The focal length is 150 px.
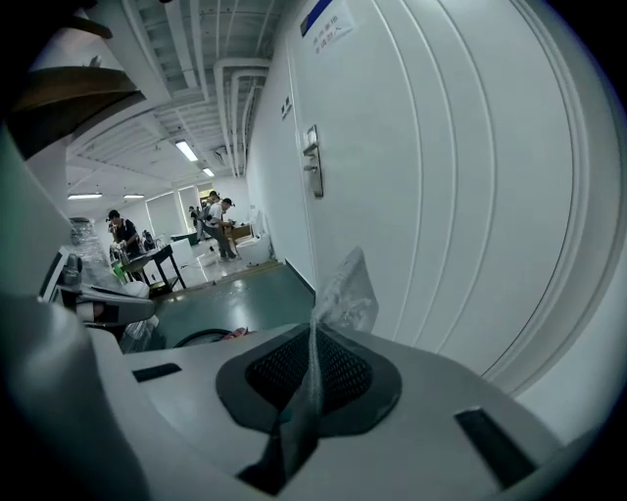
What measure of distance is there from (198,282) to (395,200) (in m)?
3.17

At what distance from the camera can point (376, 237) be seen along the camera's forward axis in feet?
1.49

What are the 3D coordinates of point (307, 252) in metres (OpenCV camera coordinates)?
(-0.051, 0.003, 1.116)

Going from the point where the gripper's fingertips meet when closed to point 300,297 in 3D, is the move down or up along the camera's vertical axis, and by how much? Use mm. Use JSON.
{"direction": "down", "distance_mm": 341}

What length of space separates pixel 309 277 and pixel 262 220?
1.95 metres

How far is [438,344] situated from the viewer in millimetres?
315

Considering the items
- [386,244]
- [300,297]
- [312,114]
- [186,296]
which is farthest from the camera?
[186,296]

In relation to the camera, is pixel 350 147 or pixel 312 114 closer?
pixel 350 147

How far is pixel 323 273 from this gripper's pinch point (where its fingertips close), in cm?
79.8

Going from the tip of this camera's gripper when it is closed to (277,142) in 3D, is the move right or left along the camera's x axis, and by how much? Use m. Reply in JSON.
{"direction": "left", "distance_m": 0.300}

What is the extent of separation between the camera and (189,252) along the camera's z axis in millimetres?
3764

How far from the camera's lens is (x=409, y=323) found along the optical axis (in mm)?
409

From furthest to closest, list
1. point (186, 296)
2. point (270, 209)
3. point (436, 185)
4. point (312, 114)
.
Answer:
point (270, 209) → point (186, 296) → point (312, 114) → point (436, 185)

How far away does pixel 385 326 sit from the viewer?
514 mm

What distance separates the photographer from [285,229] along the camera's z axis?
60.01 inches

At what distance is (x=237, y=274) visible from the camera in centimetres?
214.1

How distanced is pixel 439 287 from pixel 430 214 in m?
0.18

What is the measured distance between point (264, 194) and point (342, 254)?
207.3 cm

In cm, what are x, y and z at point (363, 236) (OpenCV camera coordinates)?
(17.7, -5.8, 50.5)

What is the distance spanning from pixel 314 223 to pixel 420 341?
2.354 ft

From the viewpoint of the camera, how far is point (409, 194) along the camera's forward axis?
1.034 feet

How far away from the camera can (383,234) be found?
426 mm

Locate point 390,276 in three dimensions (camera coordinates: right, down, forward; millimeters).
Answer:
(247, 77, 443)

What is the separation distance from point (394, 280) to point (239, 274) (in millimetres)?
2184

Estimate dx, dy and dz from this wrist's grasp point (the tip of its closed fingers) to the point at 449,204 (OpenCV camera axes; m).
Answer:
(0.290, -0.153, 0.132)

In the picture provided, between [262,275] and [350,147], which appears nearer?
[350,147]
